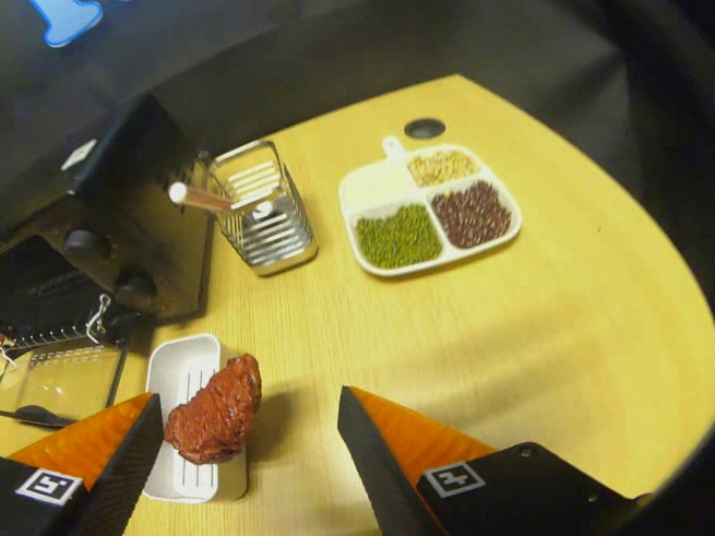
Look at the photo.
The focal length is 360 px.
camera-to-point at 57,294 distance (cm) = 34
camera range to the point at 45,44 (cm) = 25
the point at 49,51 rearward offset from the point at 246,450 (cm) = 5
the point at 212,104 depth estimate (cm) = 43
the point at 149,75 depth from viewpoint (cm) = 37
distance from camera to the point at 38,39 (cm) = 24
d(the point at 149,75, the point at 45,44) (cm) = 20
